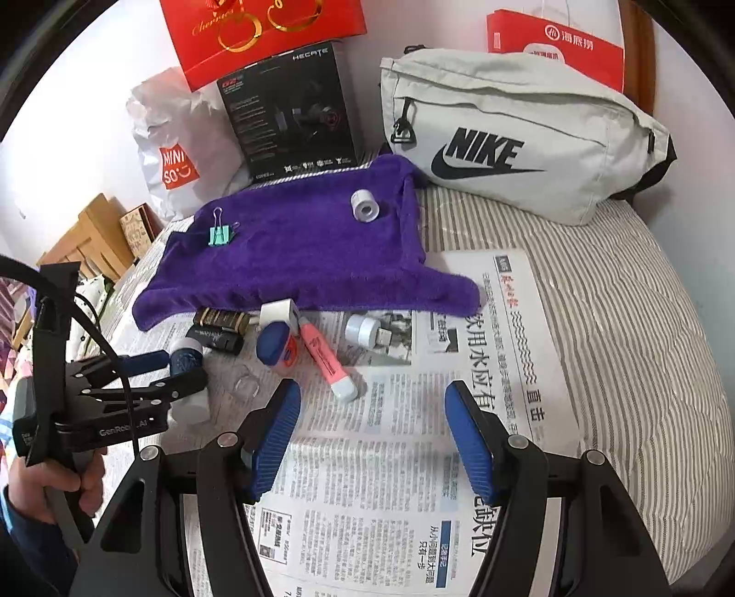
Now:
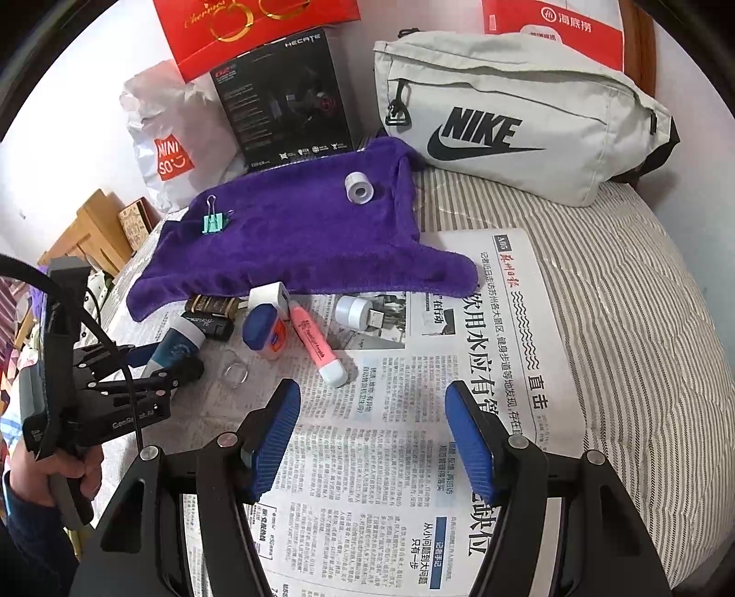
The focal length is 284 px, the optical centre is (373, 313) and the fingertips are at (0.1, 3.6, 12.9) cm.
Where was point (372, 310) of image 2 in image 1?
[380, 329]
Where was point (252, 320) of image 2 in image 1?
[266, 338]
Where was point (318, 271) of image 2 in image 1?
[327, 289]
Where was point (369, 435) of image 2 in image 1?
[379, 447]
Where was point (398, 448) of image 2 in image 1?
[406, 458]
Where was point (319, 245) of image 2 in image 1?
[325, 262]
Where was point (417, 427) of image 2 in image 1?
[424, 439]
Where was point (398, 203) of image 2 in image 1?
[403, 223]
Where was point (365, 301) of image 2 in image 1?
[374, 320]
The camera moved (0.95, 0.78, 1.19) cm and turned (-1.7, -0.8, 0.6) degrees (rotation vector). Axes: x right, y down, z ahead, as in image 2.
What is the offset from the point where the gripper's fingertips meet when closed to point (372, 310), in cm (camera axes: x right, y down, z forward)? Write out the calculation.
Match in image 1: (380, 329)
Lens distortion: small
Without the rotation = (380, 329) rotated by (1.7, 0.8, -0.6) degrees = (384, 320)
Shift in x = 384 - 372 = 12 px
Pixels from centre = 384 - 373 = 11 px
Depth = (focal length · move right - pixels from centre · move ahead) / shift = (284 · 0.95 - 11 · 1.19) / 12 = (269.8 - 13.09) / 12 = 256.71 / 12 = 21.4 cm
Right of the camera = (x - centre x) · depth / focal length = (372 - 373) · 21.4 / 284 = -0.1 cm
Down from the camera = (y - centre y) · depth / focal length = (310 - 313) · 21.4 / 284 = -0.2 cm
From the fingertips = (right, down, depth) - fingertips = (-0.1, -0.2, 21.4) - (0.1, 3.6, 12.9) = (-0.2, -3.8, 8.5) cm
Is that point where the fingertips would close? no
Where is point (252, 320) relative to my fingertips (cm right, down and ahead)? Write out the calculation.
Match in image 1: (266, 338)
Lens distortion: too large to triangulate
Depth by eye ≈ 19.3 cm
Right of the camera ≈ -8.8 cm
Down from the camera ≈ 0.6 cm
From the fingertips = (right, down, depth) - fingertips = (-8.8, 0.6, 19.3) - (0.1, 3.6, 12.9) = (-8.9, -3.0, 6.4) cm
Is that point where the fingertips would close? no
